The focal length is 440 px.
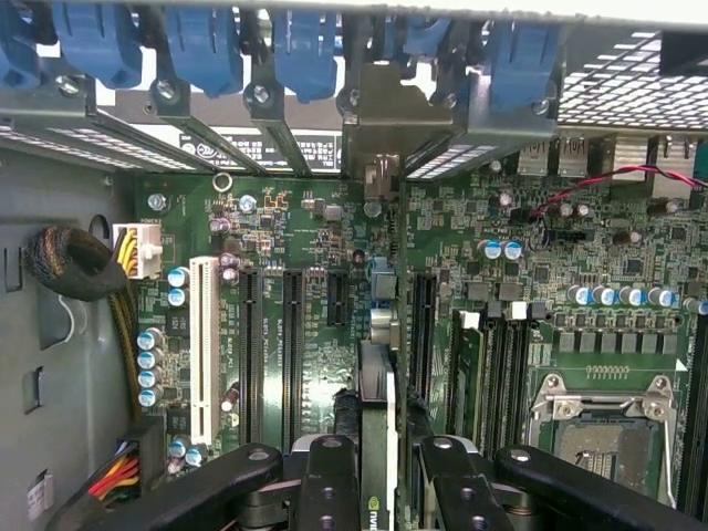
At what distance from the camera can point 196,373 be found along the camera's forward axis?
19.8 cm

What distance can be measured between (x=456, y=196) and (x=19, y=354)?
18.2 cm

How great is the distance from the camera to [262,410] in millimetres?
211

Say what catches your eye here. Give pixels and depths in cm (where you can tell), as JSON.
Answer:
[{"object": "gpu", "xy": [374, 441]}, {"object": "green motherboard", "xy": [310, 220], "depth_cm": 20.4}, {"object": "metal-framed processor socket", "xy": [603, 433], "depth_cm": 21.8}]

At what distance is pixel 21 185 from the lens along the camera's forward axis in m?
0.14

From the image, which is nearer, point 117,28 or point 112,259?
point 117,28

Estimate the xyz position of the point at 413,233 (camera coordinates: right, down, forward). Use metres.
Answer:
(0.028, -0.017, 0.207)

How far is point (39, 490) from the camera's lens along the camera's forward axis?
0.15 metres

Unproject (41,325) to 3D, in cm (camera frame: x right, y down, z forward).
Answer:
(-10.9, 1.9, 15.1)

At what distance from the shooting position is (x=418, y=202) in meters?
0.20

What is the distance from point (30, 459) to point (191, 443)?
2.55 inches

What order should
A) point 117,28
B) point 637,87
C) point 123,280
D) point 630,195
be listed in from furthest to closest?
point 630,195 → point 123,280 → point 637,87 → point 117,28

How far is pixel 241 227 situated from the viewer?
20.3 cm

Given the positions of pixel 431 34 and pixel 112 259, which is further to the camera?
pixel 112 259

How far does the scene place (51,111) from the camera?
0.304 feet

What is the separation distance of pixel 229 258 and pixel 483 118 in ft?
0.44

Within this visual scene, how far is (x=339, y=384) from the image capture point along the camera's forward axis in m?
0.21

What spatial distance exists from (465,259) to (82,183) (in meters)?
0.17
